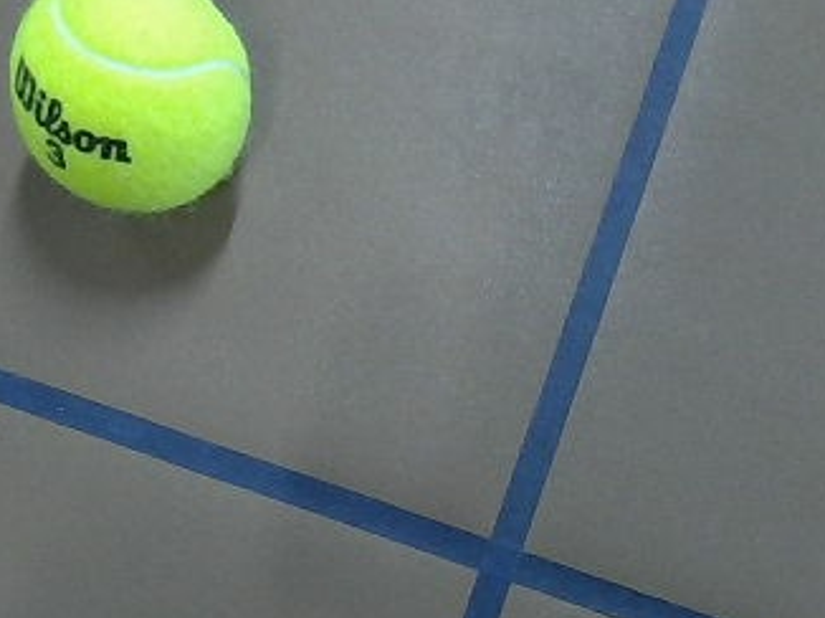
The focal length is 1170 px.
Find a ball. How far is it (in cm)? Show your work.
Pixel: (127, 56)
Endpoints: (11, 86), (249, 86)
Apparent span = 249 − 11 = 238 px
Actual span ≈ 6.4 cm
Distance = focal length × actual span / apparent span = 1170 × 6.4 / 238 = 31.5 cm
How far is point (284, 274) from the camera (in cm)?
36.4
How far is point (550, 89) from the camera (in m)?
0.375
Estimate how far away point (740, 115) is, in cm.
37.5
